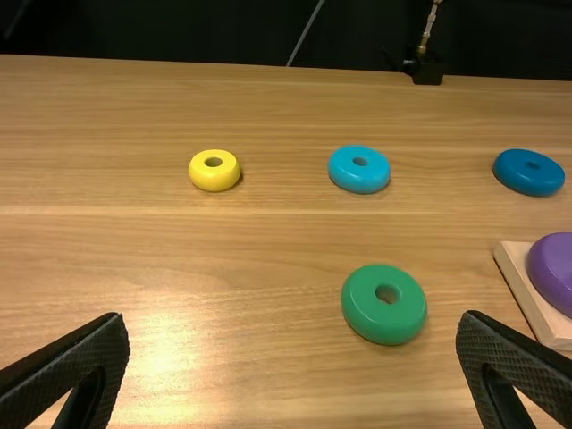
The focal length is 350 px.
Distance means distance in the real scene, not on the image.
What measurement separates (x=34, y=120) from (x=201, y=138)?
0.196 meters

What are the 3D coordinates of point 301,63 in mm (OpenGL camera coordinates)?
(22, 259, -603)

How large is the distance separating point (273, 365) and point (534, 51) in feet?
2.606

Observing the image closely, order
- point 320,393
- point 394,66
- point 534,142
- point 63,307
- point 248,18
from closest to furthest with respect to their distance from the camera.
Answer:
point 320,393, point 63,307, point 534,142, point 248,18, point 394,66

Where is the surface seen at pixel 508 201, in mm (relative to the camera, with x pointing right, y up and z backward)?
(219, 11, -347)

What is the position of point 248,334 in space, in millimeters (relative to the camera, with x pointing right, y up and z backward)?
(-26, -79, -225)

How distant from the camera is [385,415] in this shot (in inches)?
7.65

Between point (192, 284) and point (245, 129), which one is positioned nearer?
point (192, 284)

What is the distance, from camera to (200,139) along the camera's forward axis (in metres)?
0.393

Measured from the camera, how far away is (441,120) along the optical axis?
0.470 metres

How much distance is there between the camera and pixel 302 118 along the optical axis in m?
0.445

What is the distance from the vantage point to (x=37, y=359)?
0.210 feet

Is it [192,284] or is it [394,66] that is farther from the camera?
[394,66]

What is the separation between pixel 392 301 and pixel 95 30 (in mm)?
600

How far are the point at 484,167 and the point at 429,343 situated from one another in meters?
0.248

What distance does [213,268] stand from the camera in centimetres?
26.2

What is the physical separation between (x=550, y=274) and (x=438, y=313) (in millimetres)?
77

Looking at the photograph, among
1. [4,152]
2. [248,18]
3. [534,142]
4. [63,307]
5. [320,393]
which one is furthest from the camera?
[248,18]

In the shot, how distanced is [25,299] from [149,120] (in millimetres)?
251

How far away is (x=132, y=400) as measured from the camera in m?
0.191

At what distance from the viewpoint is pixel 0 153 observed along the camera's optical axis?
1.143 feet

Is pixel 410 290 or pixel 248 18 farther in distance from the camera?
pixel 248 18

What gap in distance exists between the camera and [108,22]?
0.542 meters
